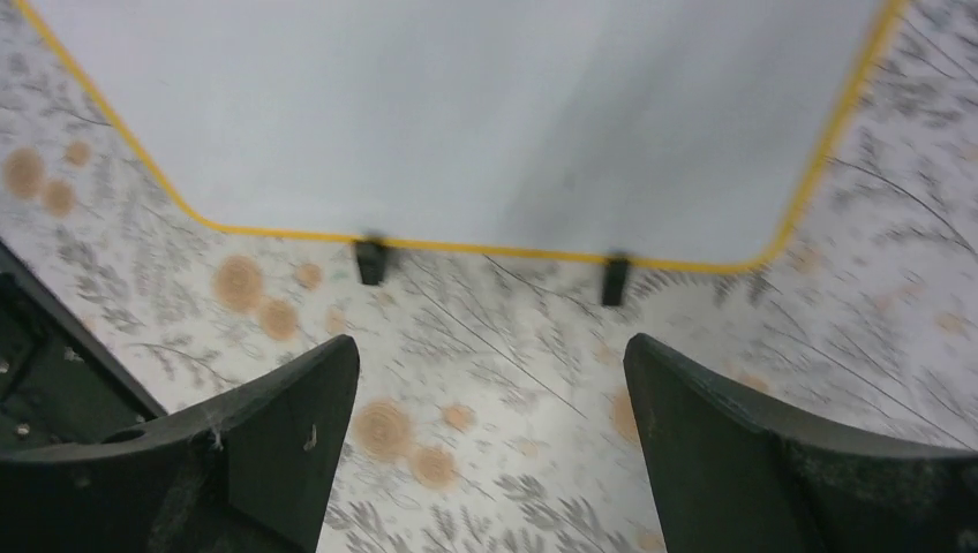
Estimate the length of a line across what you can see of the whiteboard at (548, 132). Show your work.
True span ≈ 33.7 cm
Opposite edges: (132, 132), (824, 132)
Span in pixels = 824 − 132 = 692 px
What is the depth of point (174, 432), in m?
0.073
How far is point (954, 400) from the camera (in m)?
0.261
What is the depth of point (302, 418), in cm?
10.5
